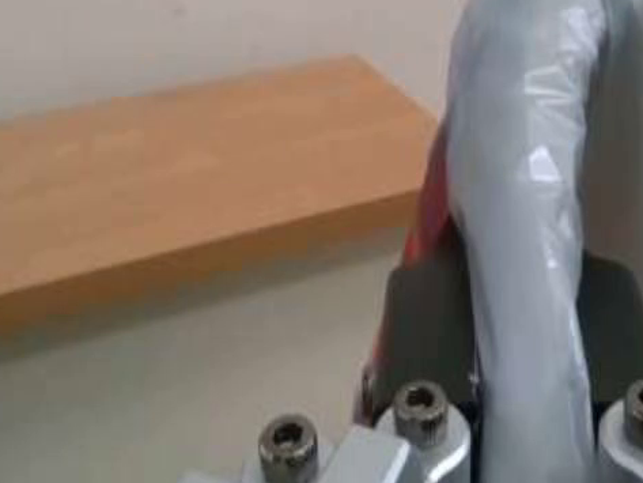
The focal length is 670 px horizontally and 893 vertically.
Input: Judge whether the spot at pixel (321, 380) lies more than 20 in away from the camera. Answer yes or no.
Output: no
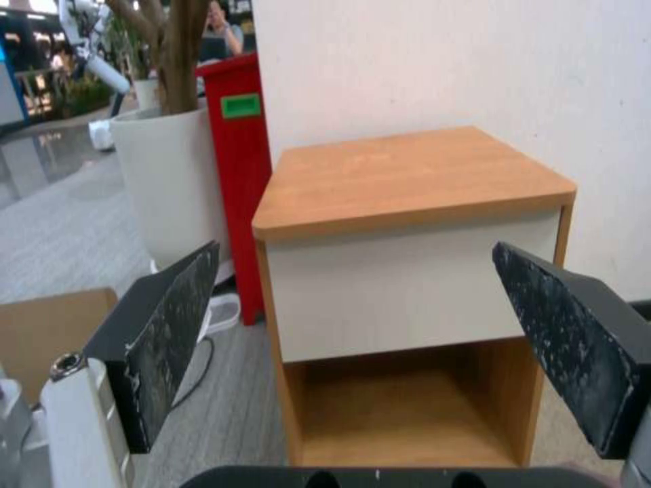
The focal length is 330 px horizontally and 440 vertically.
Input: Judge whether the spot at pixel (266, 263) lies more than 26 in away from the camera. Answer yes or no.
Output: no
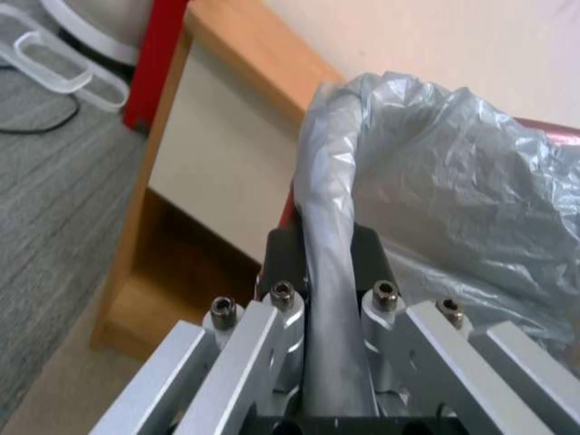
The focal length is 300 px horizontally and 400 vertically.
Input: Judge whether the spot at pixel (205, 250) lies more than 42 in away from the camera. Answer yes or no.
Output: no
